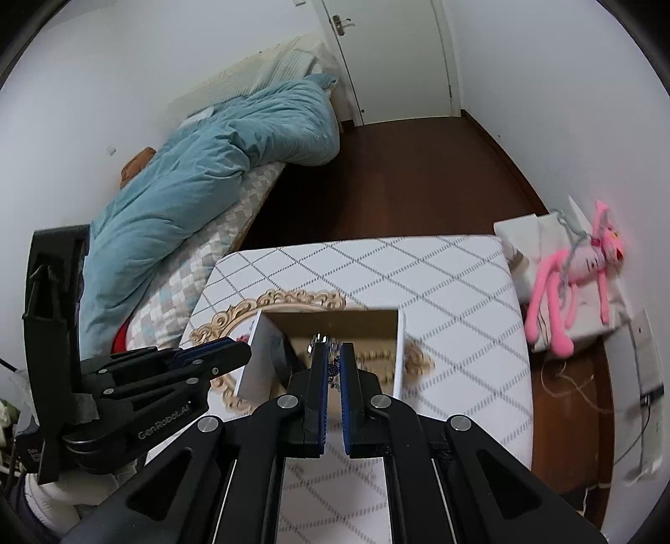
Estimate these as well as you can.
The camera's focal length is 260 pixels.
[request] Which is farther from the spot the photo was taken from, pixel [128, 373] or pixel [176, 293]? Answer in a sentence.
[reply] Depth comparison of pixel [128, 373] and pixel [176, 293]: the farther is pixel [176, 293].
[request] So how far away from us is pixel [303, 258] in this picture? Answer in a sentence.
[reply] Looking through the camera, pixel [303, 258] is about 46.5 centimeters away.
[request] What distance separates pixel [155, 112] from pixel [338, 159]? Answer in a sentence.
[reply] The actual distance between pixel [155, 112] and pixel [338, 159] is close to 191.3 centimeters.
[request] Say the depth of pixel [338, 159]. Answer in a sentence.
[reply] Looking through the camera, pixel [338, 159] is about 161.3 centimeters away.
[request] Quick one: depth of pixel [175, 265]? Answer in a sentence.
[reply] The scene depth at pixel [175, 265] is 53.9 centimeters.
[request] For the log: distance between pixel [128, 373] and pixel [358, 162]? Answer in a sentence.
[reply] The segment joining pixel [128, 373] and pixel [358, 162] has a length of 165.6 centimeters.
[request] what is distance of pixel [358, 162] to the camera
Answer in a sentence.
[reply] Measured from the camera, pixel [358, 162] is 152.0 centimeters away.
